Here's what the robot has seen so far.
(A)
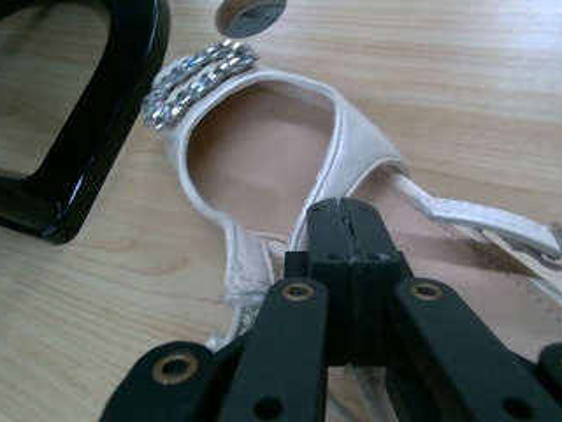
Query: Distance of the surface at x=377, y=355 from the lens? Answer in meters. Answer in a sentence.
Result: The surface at x=377, y=355 lies at roughly 0.080 m from the camera.
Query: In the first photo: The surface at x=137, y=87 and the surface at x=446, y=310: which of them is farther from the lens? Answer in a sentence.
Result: Between the surface at x=137, y=87 and the surface at x=446, y=310, the more distant from the lens is the surface at x=137, y=87.
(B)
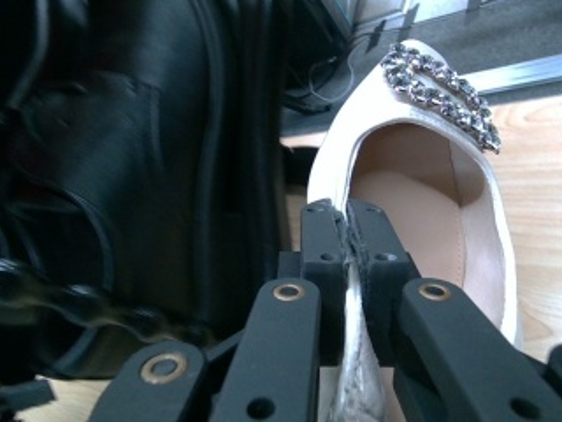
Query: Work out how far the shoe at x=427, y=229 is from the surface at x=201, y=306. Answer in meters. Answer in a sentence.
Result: The shoe at x=427, y=229 and the surface at x=201, y=306 sit about 0.123 m from each other.
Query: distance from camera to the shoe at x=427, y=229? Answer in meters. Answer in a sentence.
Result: The range from the camera to the shoe at x=427, y=229 is 0.159 m.
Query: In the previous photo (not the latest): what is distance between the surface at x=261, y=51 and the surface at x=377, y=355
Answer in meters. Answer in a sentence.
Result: The actual distance between the surface at x=261, y=51 and the surface at x=377, y=355 is close to 0.196 m.
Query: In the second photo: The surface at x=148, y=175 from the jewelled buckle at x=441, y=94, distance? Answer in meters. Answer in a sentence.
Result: The vector from the surface at x=148, y=175 to the jewelled buckle at x=441, y=94 has a length of 0.143 m.
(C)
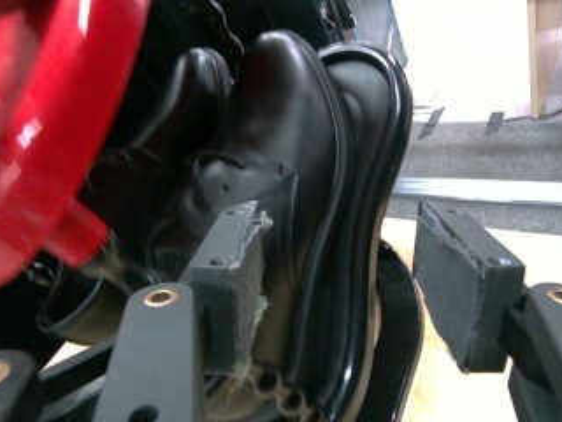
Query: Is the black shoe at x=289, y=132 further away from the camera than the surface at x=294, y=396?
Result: Yes
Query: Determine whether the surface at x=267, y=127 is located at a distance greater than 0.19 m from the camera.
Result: Yes
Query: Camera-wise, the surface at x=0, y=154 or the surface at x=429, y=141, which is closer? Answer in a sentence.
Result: Depth-wise, of the surface at x=0, y=154 and the surface at x=429, y=141, the nearer is the surface at x=0, y=154.
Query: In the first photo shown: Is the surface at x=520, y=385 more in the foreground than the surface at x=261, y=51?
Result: Yes
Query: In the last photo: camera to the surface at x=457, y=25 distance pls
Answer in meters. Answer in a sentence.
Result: The surface at x=457, y=25 lies at roughly 1.690 m from the camera.
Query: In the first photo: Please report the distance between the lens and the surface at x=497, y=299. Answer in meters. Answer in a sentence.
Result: The distance between the lens and the surface at x=497, y=299 is 0.115 m.
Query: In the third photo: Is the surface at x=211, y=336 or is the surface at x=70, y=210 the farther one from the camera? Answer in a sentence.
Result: Measured from the camera, the farther of the surface at x=211, y=336 and the surface at x=70, y=210 is the surface at x=70, y=210.
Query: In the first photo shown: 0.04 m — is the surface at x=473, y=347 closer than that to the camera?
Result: No
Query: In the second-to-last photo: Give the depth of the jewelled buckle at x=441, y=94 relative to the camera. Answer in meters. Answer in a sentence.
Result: From the lens, the jewelled buckle at x=441, y=94 is about 0.136 m away.
